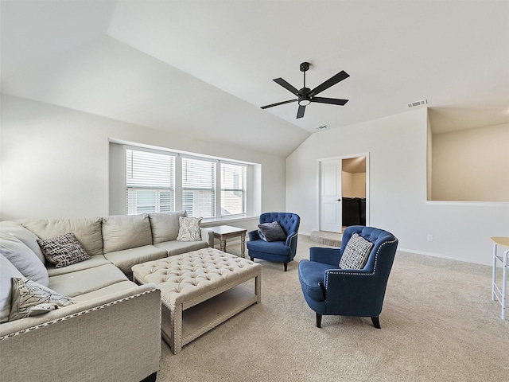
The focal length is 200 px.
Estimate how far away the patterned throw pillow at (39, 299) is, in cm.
106.2
